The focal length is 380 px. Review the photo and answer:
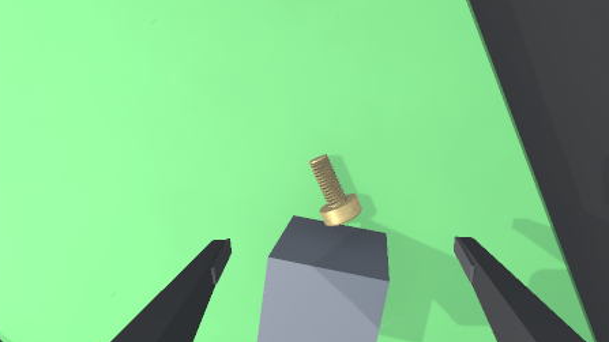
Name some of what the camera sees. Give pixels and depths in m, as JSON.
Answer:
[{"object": "cube", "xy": [324, 300], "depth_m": 0.180}, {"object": "bolt", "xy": [334, 195], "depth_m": 0.210}]

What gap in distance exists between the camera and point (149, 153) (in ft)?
0.795

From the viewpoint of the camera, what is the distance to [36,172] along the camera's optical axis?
260 mm

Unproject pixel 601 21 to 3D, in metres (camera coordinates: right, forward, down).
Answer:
(0.181, 0.221, -0.091)

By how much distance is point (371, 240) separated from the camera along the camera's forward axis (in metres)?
0.213

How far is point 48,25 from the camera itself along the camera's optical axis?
0.771ft

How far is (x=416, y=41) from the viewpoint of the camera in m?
0.199

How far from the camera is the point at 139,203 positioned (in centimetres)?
25.2

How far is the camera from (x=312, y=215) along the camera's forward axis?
23.2 centimetres

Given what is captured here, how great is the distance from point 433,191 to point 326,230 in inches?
2.58

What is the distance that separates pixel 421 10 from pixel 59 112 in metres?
0.223

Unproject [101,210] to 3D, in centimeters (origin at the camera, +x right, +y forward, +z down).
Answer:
(-13.1, 25.8, 2.6)

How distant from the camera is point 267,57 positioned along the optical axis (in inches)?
8.48
